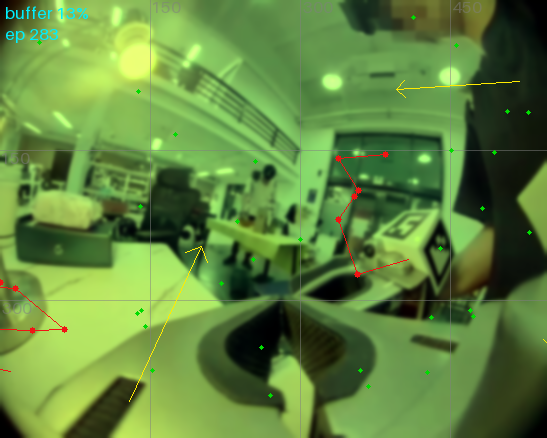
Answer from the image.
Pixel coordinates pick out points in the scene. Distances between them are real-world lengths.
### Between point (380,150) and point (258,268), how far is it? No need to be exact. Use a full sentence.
The real-world distance between point (258,268) and point (380,150) is approximately 4.9 metres.

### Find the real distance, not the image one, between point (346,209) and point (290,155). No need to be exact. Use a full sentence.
In the real scene, point (346,209) and point (290,155) are separated by 2.6 metres, point to point.

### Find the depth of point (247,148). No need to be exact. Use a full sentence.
The range from the camera to point (247,148) is 3.3 metres.

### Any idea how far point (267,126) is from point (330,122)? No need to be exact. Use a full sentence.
Taking depth into account, point (267,126) and point (330,122) are 2.2 metres apart.

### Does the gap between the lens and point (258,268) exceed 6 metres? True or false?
False.

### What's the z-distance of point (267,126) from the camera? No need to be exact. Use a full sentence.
Point (267,126) is at a depth of 3.8 metres.

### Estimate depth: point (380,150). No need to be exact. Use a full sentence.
The estimated depth of point (380,150) from the camera is 3.7 metres.

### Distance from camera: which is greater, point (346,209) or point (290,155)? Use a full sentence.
Ranking point (346,209) and point (290,155) by depth, the farther comes out as point (290,155).

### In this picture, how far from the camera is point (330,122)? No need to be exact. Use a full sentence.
Point (330,122) lies at roughly 4.2 metres from the camera.

